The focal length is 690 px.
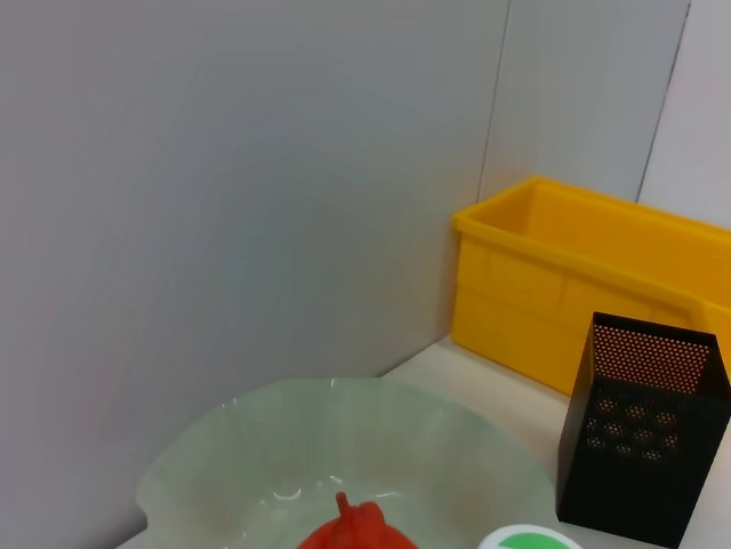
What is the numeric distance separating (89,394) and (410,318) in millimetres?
276

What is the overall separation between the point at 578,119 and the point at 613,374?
306 millimetres

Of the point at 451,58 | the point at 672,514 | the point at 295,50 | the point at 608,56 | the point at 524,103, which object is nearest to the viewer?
the point at 295,50

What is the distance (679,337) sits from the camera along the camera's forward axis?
0.426 meters

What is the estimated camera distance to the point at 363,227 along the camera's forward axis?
17.93 inches

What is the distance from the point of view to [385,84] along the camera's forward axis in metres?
0.418

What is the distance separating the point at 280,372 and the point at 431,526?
130 millimetres

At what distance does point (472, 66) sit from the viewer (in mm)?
485

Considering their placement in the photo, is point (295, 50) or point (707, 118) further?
point (707, 118)

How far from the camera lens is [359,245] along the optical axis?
1.504ft

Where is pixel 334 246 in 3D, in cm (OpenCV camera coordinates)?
(-1.5, -1.9, 43.8)

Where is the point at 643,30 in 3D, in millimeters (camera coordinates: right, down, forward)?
(286, -248, 704)

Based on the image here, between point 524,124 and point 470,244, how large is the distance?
0.401 feet

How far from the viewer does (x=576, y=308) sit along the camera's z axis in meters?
0.502

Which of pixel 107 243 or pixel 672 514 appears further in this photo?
pixel 672 514

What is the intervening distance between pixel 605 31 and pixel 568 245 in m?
0.198

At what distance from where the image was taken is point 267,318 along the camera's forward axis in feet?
1.359

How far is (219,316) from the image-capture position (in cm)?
38.2

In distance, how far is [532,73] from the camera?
0.557 metres

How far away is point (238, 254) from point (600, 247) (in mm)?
357

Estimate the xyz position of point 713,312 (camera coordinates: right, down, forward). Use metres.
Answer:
(0.283, 0.028, 0.560)

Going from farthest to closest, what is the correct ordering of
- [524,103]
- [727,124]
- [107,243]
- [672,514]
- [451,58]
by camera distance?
1. [727,124]
2. [524,103]
3. [451,58]
4. [672,514]
5. [107,243]

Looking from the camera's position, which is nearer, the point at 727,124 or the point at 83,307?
the point at 83,307
